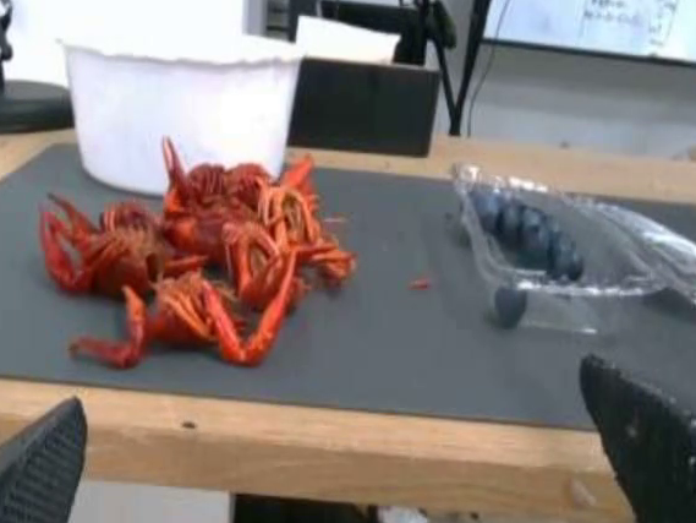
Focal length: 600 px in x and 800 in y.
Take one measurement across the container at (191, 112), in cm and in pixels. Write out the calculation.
Real span ≈ 18.7 cm
Edge pixels: (75, 117), (292, 108)
Span in pixels = sqrt((292 - 75)^2 + (117 - 108)^2) = 217 px
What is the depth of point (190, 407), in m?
0.267
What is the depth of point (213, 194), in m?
0.444
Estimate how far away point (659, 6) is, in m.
2.346
